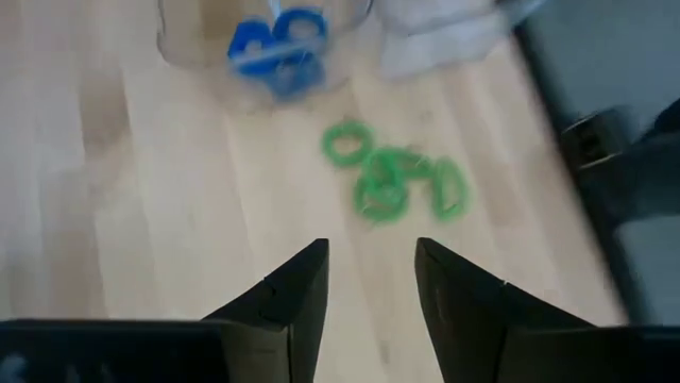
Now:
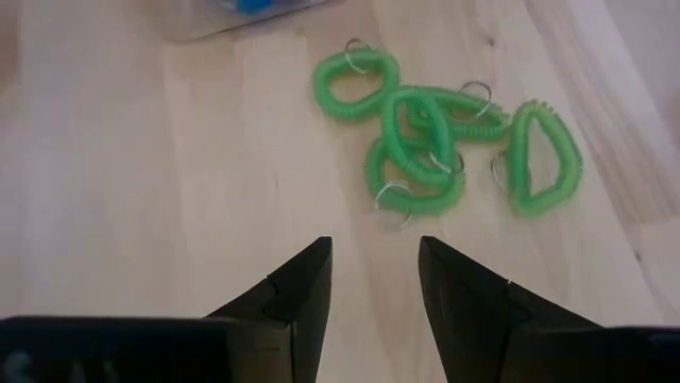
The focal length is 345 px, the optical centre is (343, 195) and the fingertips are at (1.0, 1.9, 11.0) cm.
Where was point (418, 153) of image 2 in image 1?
[383, 186]
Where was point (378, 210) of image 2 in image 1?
[361, 218]
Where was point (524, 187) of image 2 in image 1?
[441, 205]
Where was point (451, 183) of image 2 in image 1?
[402, 203]
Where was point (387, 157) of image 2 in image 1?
[366, 188]
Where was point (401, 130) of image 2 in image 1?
[374, 173]
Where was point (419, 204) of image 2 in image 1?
[384, 215]
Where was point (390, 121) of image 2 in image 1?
[368, 168]
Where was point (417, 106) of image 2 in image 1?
[383, 159]
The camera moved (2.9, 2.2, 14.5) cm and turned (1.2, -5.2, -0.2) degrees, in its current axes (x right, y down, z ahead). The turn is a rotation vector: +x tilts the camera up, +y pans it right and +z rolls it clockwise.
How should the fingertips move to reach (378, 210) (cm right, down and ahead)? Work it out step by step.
Same point in image 1: (361, 218)
Lens distortion: small
With the camera's turn undone = (361, 218) rotated by (-1.2, 5.2, 0.2) degrees = (393, 226)
Parallax in y = 226 - 210 = 16 px
Pixels from centre = 226 - 195 = 31 px
Depth = (focal length * move down - pixels from centre * move ahead) / parallax = (345 * 2.2 - 31 * 14.5) / 16 = (759 - 449.5) / 16 = 309.5 / 16 = 19.3 cm
Right of the camera = (x - centre x) * depth / focal length = (378 - 343) * 19.3 / 345 = 2.0 cm
Down from the camera = (y - centre y) * depth / focal length = (210 - 195) * 19.3 / 345 = 0.8 cm
Offset = (right, down, depth) - fingertips = (2.0, 0.8, 19.3) - (1.0, 1.9, 11.0) = (1.0, -1.1, 8.3) cm
Would the fingertips close on that exact spot? no
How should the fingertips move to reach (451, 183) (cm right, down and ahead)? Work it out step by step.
Same point in image 1: (402, 203)
Lens distortion: small
With the camera's turn undone = (402, 203) rotated by (-1.2, 5.2, 0.2) degrees = (435, 211)
Parallax in y = 211 - 183 = 28 px
Pixels from centre = 211 - 195 = 16 px
Depth = (focal length * move down - pixels from centre * move ahead) / parallax = (345 * 2.2 - 16 * 14.5) / 28 = (759 - 232) / 28 = 527 / 28 = 18.8 cm
Right of the camera = (x - centre x) * depth / focal length = (451 - 343) * 18.8 / 345 = 5.9 cm
Down from the camera = (y - centre y) * depth / focal length = (183 - 195) * 18.8 / 345 = -0.7 cm
Offset = (right, down, depth) - fingertips = (5.9, -0.7, 18.8) - (1.0, 1.9, 11.0) = (4.9, -2.6, 7.8) cm
Would the fingertips close on that exact spot? no
